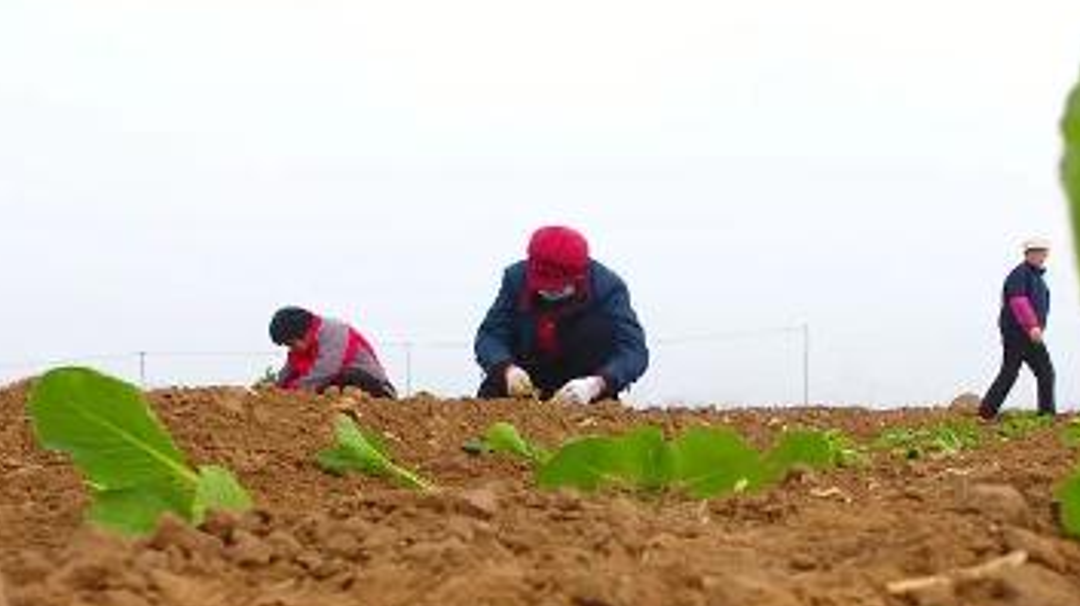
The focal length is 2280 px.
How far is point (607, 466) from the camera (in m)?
1.350
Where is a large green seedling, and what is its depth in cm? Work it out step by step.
Pixel: (126, 454)
Edge pixels: (35, 384), (246, 509)
Size in pixels = sqrt((246 - 35)**2 + (509 - 384)**2) = 245 px
Physical size ~ 13.0 cm
Depth = focal length * physical size / size in pixels = 2280 * 13.0 / 245 = 121.0 cm
